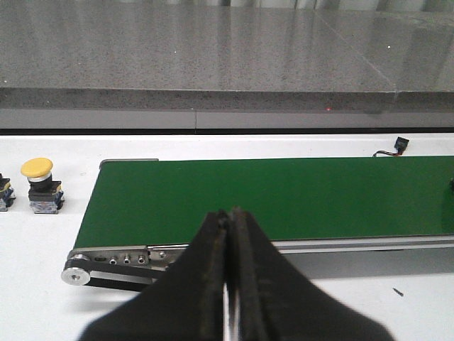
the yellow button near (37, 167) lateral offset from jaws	left: 24.4 centimetres
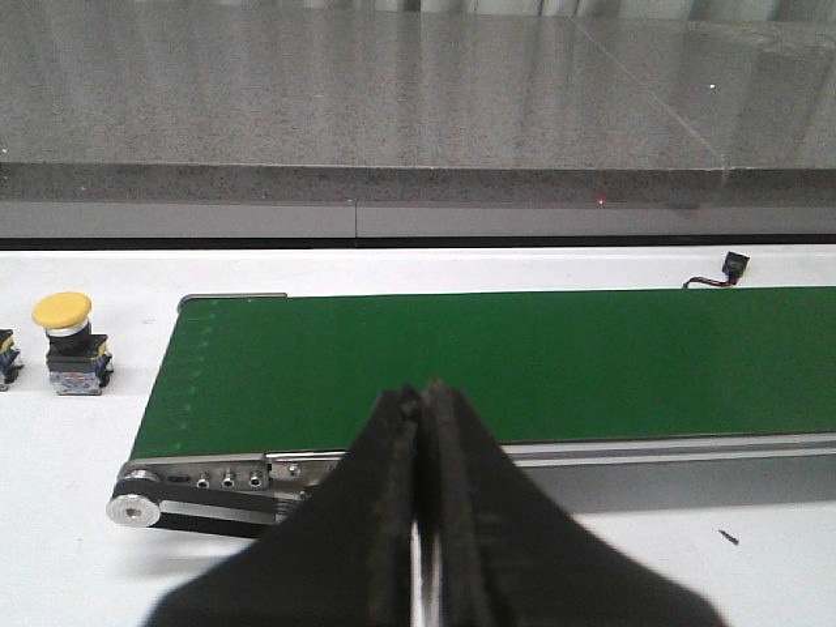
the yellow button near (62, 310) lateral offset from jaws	left: 24.7 centimetres
